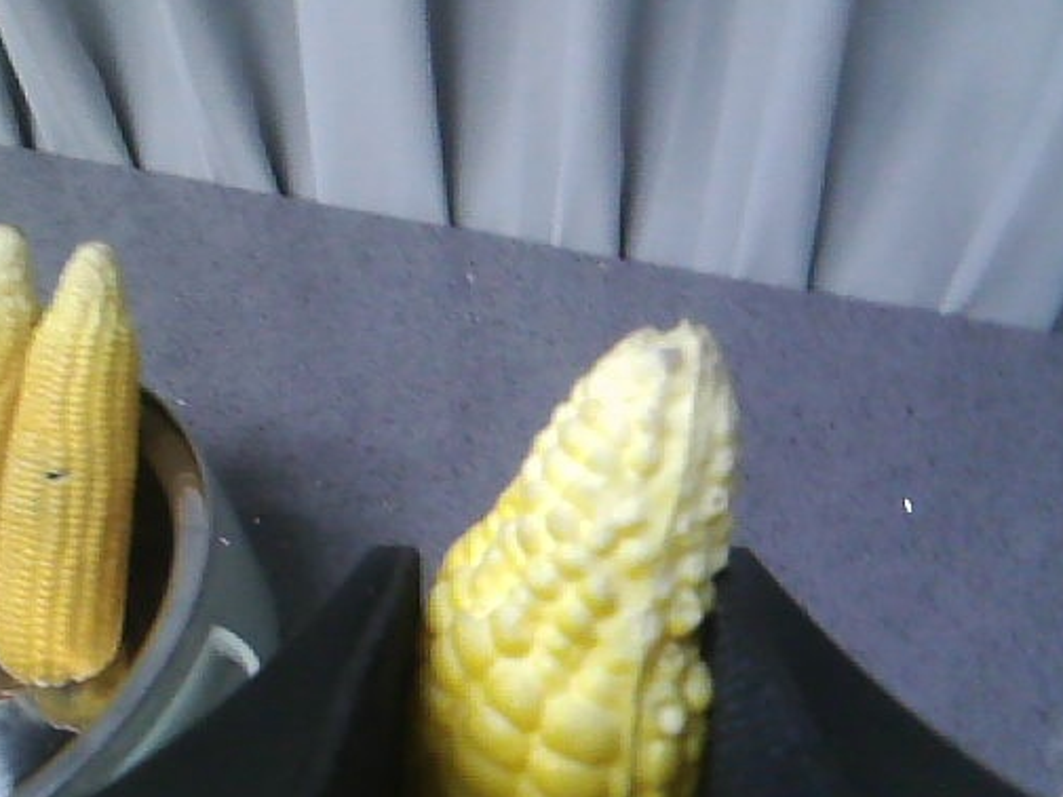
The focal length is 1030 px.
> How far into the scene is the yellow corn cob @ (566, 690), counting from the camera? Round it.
10 centimeters
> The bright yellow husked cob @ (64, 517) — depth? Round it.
41 centimeters
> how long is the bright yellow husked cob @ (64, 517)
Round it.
18 centimeters
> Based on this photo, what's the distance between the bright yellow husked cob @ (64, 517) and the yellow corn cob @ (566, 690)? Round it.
37 centimeters
